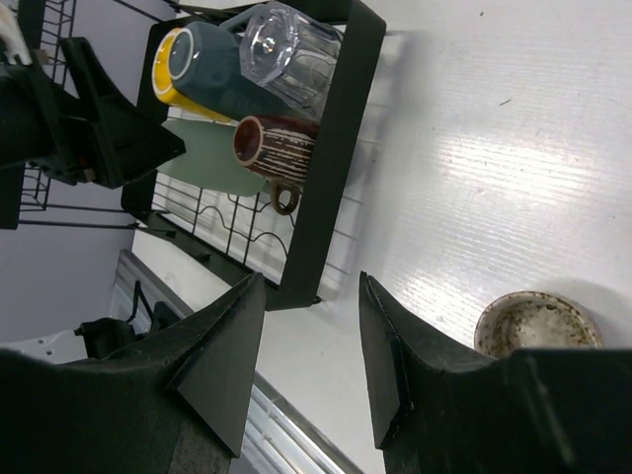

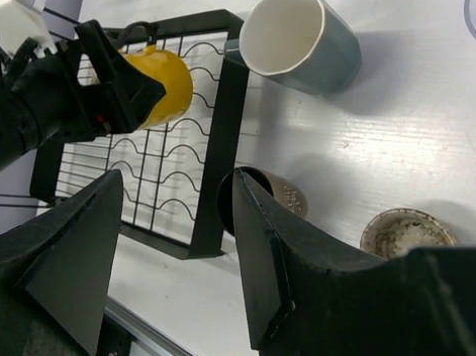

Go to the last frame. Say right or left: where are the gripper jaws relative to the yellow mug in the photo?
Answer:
right
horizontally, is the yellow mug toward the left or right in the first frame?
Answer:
left
